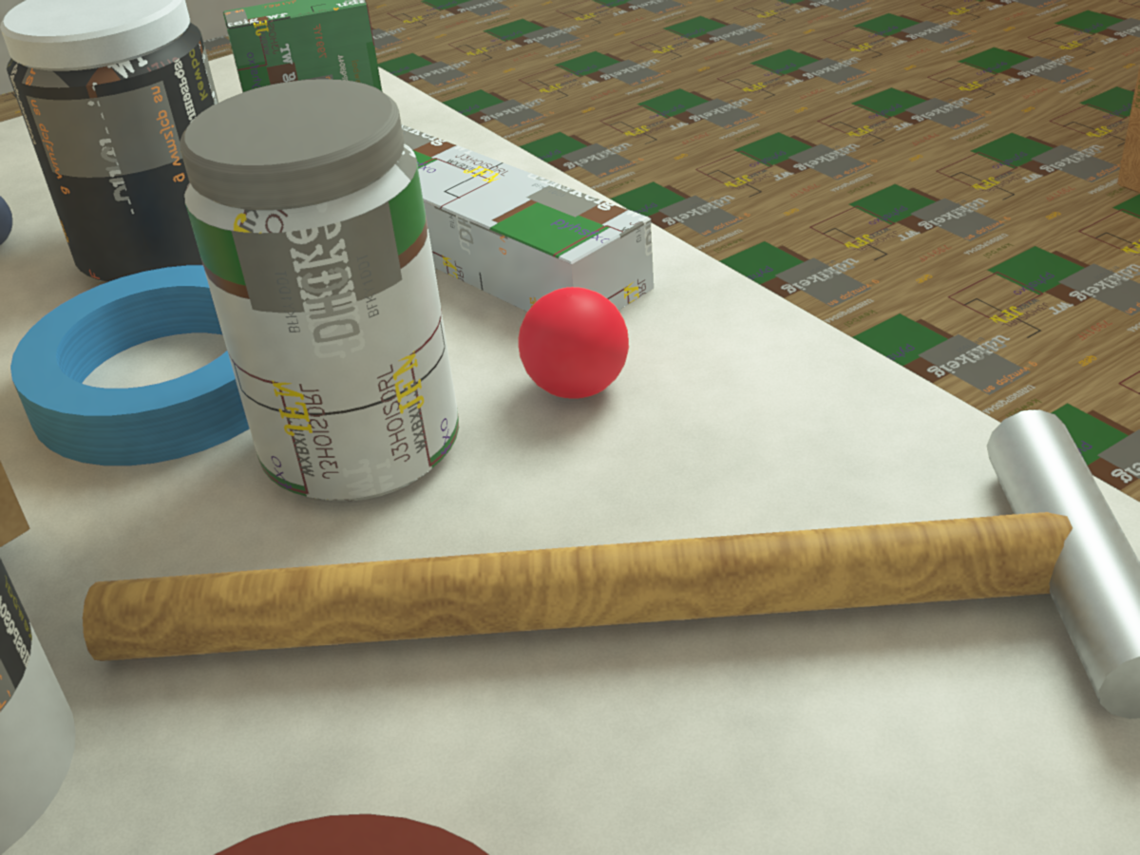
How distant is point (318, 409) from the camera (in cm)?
43.3

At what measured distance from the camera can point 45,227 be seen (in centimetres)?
66.3

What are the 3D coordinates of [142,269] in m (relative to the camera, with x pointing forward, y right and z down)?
(0.591, -0.196, -0.073)

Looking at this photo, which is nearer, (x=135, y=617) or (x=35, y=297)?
(x=135, y=617)

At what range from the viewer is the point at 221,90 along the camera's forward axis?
2.611 feet

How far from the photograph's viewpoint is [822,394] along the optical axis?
0.49 meters

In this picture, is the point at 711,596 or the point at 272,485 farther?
the point at 272,485

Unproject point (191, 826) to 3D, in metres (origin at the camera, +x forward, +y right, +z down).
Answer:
(0.356, -0.105, 0.110)

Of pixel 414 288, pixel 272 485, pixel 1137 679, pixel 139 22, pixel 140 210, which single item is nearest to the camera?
pixel 1137 679

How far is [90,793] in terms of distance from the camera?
14.50 inches

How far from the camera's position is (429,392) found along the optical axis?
452 mm

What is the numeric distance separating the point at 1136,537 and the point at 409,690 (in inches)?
9.37

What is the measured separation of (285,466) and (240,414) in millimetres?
56

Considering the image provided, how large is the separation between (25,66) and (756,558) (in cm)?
38.2

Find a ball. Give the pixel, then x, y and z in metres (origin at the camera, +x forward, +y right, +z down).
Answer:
[573, 343], at (0.476, 0.001, -0.031)

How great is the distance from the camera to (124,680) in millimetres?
403

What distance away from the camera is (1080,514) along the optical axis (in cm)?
39.0

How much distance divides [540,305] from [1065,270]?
4.914 feet
